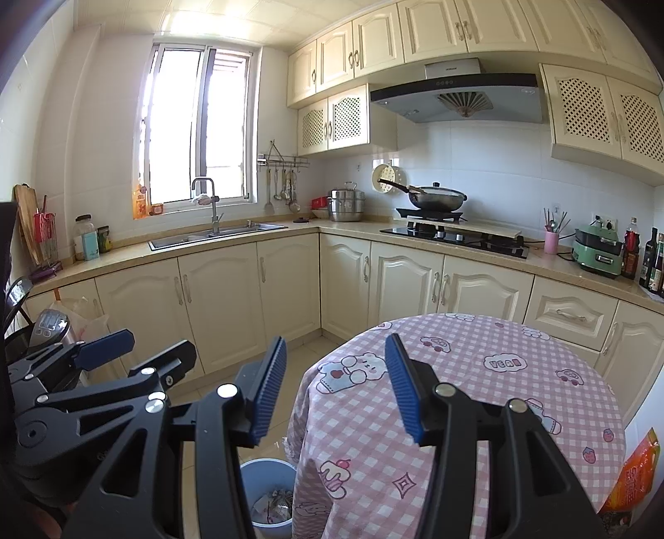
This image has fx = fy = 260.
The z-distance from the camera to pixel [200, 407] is 7 centimeters.
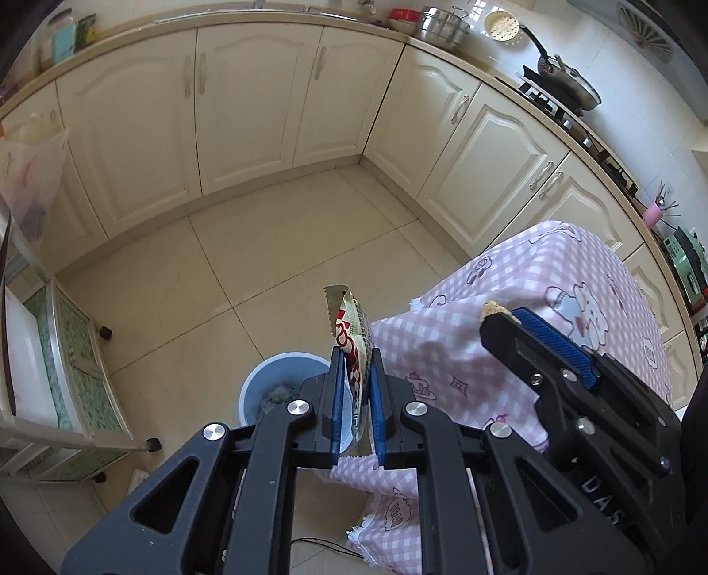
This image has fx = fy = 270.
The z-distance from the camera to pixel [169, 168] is 72 centimeters.
